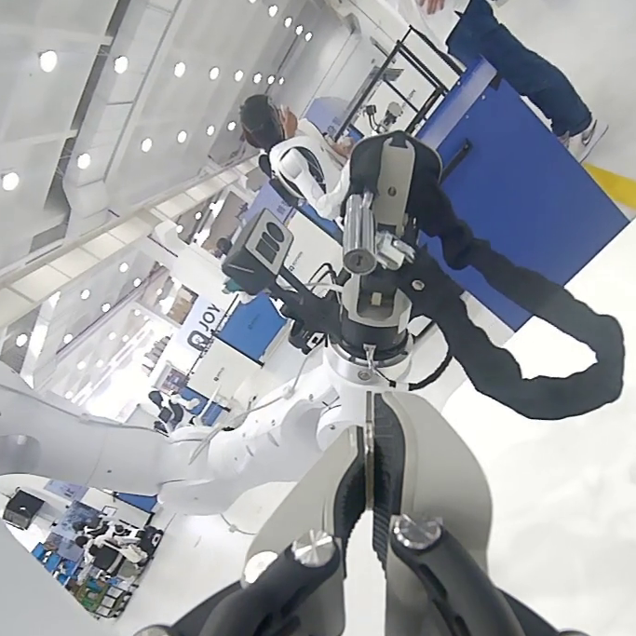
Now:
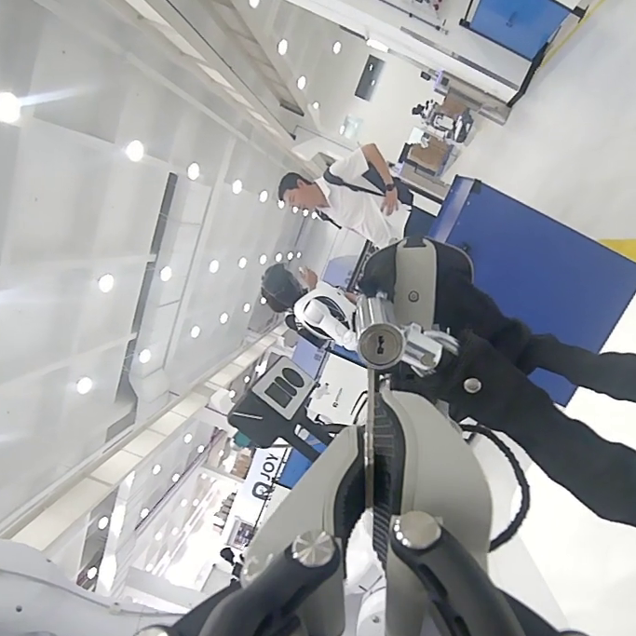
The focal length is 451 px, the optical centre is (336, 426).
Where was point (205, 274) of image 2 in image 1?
[168, 76]
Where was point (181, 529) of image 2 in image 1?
[106, 362]
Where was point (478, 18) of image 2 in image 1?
out of view
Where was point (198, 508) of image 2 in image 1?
[127, 345]
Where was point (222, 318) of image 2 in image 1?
[180, 137]
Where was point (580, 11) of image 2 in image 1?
out of view
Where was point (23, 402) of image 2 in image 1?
out of view
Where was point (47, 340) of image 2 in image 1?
out of view
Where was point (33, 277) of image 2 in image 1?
out of view
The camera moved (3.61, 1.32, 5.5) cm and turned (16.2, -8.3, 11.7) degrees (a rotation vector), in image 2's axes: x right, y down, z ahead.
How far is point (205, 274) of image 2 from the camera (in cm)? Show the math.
In image 1: (168, 76)
Lens distortion: too large to triangulate
Estimated depth ≈ 583.1 cm
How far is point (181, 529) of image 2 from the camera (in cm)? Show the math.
In image 1: (106, 362)
Lens distortion: small
Without the rotation = (106, 362) rotated by (-16.2, 8.3, -11.7) degrees = (186, 529)
Shift in x = 186 - 181 = 5 px, too small to triangulate
Estimated depth ≈ 553.9 cm
